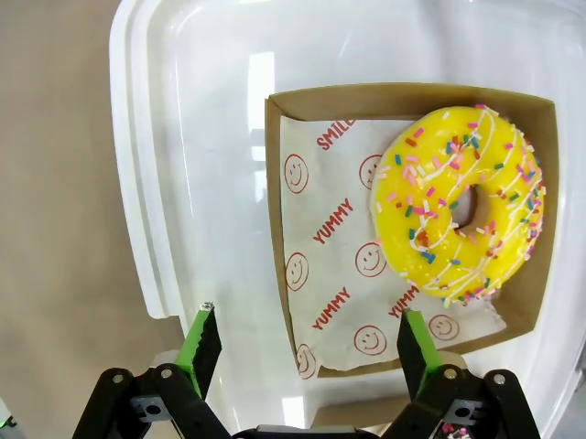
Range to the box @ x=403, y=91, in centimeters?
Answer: Approximately 12.4 cm
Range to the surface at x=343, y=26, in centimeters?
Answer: Approximately 13.7 cm
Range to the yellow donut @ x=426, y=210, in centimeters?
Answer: Approximately 13.0 cm
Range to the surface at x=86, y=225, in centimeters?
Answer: Approximately 17.0 cm
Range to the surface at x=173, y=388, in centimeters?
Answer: Approximately 9.5 cm
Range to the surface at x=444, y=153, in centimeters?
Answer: Approximately 12.5 cm
